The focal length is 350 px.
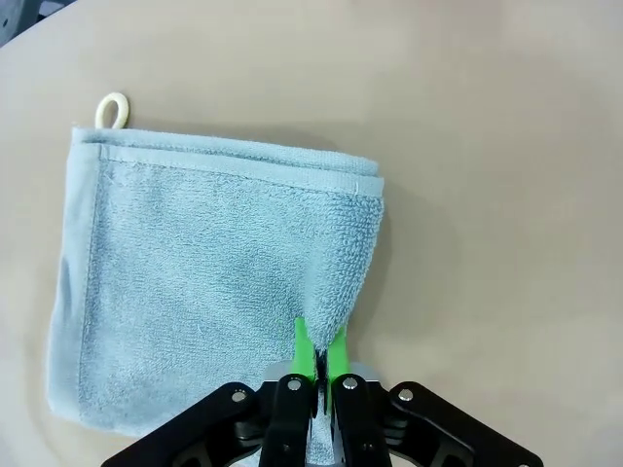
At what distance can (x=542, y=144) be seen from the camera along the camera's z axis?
13.6 centimetres

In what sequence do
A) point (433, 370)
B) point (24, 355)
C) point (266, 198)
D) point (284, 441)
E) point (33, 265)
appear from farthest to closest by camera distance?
1. point (24, 355)
2. point (33, 265)
3. point (433, 370)
4. point (266, 198)
5. point (284, 441)

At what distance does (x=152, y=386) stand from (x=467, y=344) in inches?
6.32

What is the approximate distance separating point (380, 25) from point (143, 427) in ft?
0.774

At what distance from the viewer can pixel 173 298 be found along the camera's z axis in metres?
0.155

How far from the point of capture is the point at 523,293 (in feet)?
0.486

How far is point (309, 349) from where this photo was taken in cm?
12.4

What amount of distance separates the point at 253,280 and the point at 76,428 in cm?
24.6

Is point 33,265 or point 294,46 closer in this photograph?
point 294,46

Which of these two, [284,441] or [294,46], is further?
[294,46]

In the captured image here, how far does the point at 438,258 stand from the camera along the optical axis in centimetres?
15.4

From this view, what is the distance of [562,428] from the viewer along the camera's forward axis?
0.153m

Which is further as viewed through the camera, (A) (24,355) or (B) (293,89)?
(A) (24,355)

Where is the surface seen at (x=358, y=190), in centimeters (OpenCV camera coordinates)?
(1.7, -1.9, 13.0)

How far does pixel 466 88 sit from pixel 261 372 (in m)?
0.161

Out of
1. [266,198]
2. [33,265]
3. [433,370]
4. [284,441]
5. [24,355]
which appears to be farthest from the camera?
[24,355]

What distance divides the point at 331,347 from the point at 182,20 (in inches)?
7.15

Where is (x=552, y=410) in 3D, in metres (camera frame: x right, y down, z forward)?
(0.137, 0.097, 0.153)

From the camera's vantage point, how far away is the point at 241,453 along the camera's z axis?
0.092 metres

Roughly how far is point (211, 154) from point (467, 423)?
136 mm

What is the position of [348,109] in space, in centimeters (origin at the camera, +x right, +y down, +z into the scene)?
(1.5, -5.9, 15.1)

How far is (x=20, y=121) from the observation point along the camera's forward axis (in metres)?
0.190

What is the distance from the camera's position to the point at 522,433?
158mm
